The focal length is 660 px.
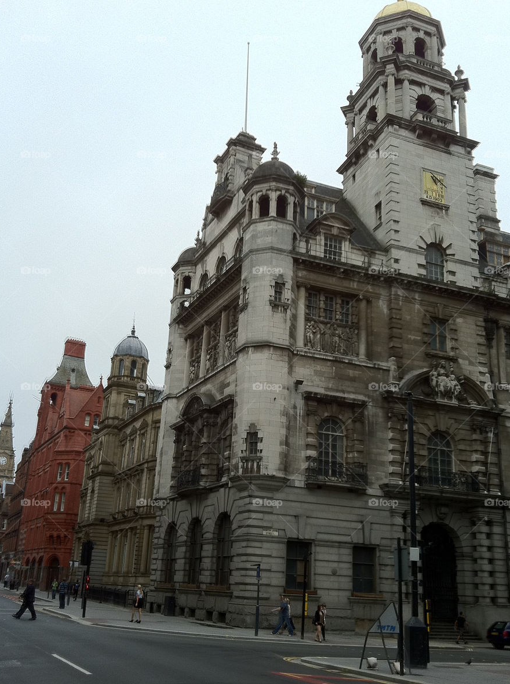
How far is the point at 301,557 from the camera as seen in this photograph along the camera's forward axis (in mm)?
31185

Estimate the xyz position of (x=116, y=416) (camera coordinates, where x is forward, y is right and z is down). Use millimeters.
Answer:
(67068, -13970, 7501)

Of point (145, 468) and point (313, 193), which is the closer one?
point (313, 193)

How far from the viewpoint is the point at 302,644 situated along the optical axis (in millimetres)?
24200

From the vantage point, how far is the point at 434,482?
34920 mm

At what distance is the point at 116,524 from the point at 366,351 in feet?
110

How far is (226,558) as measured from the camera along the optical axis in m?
32.9

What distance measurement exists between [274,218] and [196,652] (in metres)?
23.5

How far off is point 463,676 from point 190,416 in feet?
83.6

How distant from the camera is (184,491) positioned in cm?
3674

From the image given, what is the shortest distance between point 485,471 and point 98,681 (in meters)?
28.9

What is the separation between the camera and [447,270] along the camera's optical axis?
4011 cm

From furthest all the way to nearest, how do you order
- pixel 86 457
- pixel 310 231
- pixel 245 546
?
pixel 86 457
pixel 310 231
pixel 245 546

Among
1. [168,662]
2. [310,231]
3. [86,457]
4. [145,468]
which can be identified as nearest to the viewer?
[168,662]

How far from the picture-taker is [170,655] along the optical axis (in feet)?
55.3

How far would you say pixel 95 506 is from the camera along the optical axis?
210 feet

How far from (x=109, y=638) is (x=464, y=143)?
122ft

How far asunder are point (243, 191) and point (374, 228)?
8465mm

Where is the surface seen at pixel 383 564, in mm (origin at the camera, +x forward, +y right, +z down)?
(32300, 6269, 10870)

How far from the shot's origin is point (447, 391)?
36715mm

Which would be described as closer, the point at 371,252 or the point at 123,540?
the point at 371,252

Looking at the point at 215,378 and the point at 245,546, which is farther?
the point at 215,378

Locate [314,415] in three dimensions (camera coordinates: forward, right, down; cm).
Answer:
(3360, 304, 370)
